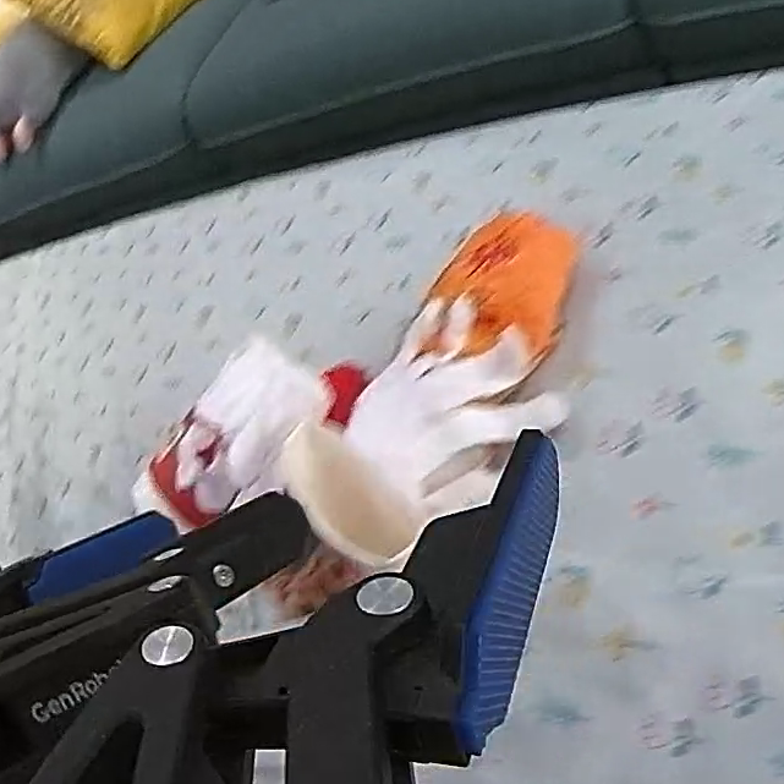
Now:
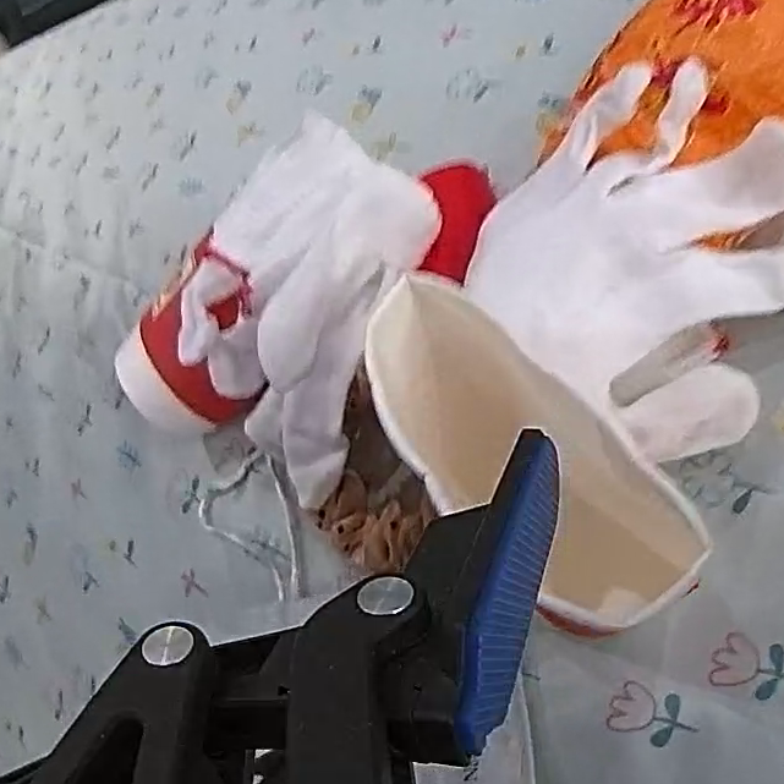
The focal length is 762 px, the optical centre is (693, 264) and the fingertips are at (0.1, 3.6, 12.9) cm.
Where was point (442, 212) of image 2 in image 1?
[335, 392]
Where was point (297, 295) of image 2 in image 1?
[247, 442]
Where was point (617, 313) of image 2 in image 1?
[423, 443]
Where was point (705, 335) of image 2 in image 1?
[477, 454]
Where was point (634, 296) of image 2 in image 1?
[433, 434]
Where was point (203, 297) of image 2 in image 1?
[194, 446]
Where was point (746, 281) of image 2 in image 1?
[498, 423]
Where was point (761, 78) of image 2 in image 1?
[517, 299]
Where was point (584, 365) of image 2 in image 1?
[405, 472]
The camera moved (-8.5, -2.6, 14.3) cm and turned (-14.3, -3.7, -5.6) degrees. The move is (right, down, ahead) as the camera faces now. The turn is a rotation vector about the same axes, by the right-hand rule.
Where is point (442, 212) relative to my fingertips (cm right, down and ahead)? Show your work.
In image 1: (335, 392)
Lens distortion: too large to triangulate
Depth ≈ 22.8 cm
Right of the camera ≈ -7.8 cm
Down from the camera ≈ -1.6 cm
From the fingertips = (right, down, depth) - fingertips = (-7.8, -1.6, 22.8) - (0.1, 3.6, 12.9) = (-7.9, -5.2, 9.9) cm
If I closed now, would that point be between the fingertips? no
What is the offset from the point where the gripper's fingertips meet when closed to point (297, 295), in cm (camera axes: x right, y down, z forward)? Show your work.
In image 1: (247, 442)
Lens distortion: too large to triangulate
Depth ≈ 17.5 cm
Right of the camera ≈ -10.1 cm
Down from the camera ≈ 0.8 cm
From the fingertips = (right, down, depth) - fingertips = (-10.1, 0.8, 17.5) - (0.1, 3.6, 12.9) = (-10.2, -2.8, 4.6) cm
If I closed now, would that point be between the fingertips? no
